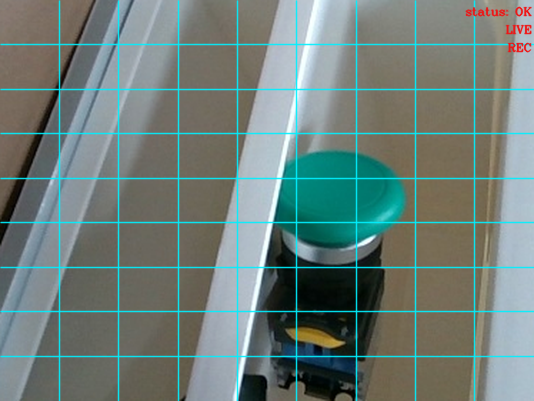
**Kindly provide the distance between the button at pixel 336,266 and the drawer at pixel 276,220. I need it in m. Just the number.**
0.021

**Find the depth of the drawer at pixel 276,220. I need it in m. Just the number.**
0.149

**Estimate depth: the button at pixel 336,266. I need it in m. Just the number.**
0.150

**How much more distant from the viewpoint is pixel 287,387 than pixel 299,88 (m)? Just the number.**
0.025

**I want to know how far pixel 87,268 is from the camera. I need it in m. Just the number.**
0.182

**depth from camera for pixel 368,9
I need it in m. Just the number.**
0.222

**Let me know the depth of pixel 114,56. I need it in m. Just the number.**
0.198

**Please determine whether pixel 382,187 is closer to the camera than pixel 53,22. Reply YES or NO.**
YES

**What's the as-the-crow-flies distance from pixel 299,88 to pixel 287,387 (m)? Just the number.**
0.098

